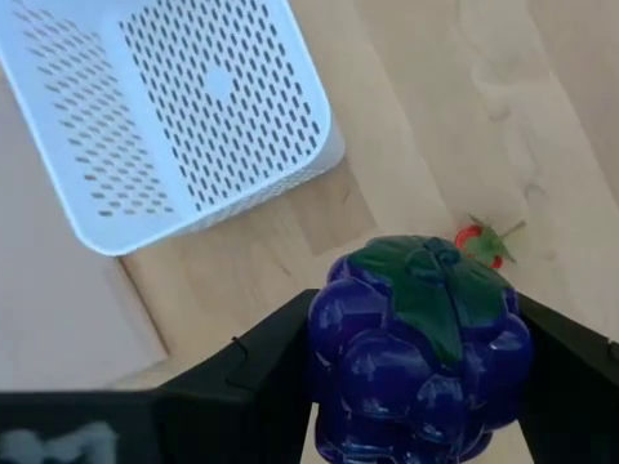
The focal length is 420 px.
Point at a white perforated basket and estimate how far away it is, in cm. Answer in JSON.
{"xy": [170, 94], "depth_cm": 29.9}
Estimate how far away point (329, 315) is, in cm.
9.0
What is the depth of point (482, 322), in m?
0.088
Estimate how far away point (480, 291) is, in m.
0.093
